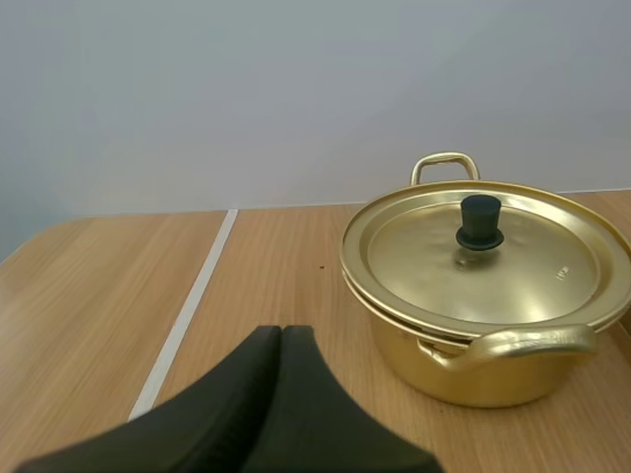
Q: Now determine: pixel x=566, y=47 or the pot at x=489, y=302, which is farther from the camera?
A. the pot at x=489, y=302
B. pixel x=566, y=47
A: B.
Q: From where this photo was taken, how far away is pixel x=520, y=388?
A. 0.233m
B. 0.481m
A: A.
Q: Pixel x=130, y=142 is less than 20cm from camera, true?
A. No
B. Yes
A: A.
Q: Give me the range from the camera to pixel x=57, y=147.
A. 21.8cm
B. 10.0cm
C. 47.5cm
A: C.
